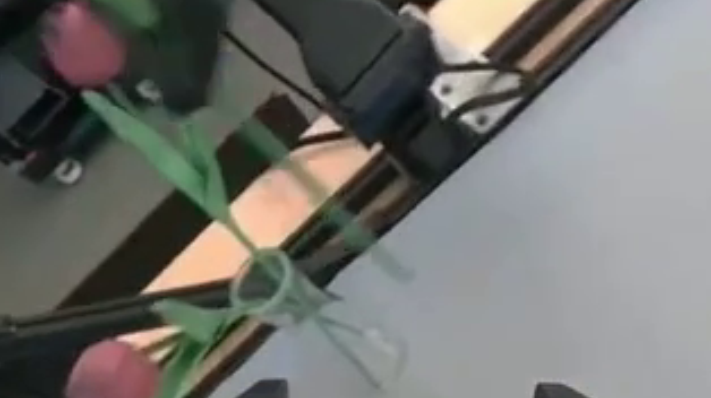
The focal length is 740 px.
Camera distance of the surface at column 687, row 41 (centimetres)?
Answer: The surface at column 687, row 41 sits about 53.9 centimetres away.
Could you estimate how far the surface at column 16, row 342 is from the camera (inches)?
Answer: The depth is 19.4 inches.
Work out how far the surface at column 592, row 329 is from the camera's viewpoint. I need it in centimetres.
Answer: Estimated at 46.9 centimetres.
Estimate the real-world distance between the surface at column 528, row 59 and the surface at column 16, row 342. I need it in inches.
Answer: That's roughly 17.4 inches.
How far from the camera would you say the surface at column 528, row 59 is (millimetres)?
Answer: About 606 millimetres from the camera.
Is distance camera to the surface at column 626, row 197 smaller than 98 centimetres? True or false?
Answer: True
